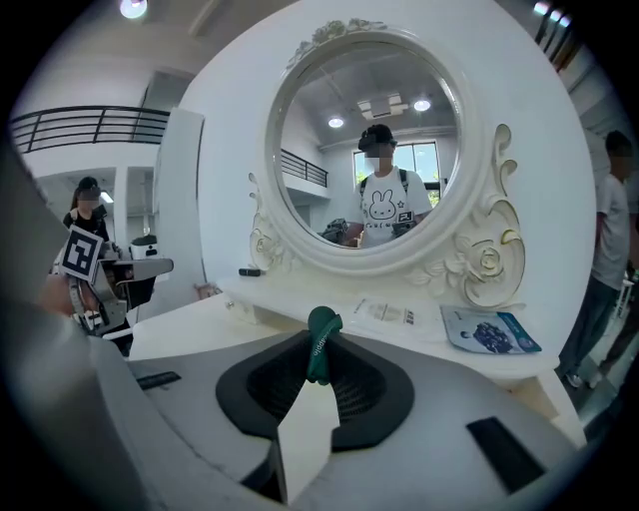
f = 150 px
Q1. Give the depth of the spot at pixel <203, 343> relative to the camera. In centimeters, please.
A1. 26.0 cm

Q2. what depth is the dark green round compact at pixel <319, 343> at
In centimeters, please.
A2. 9.5 cm

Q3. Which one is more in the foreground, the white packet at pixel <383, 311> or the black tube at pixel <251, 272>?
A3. The white packet

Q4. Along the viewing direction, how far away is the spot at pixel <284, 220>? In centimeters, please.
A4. 36.1 cm

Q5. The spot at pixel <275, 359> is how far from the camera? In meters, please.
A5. 0.066 m

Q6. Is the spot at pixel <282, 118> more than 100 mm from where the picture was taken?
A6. Yes

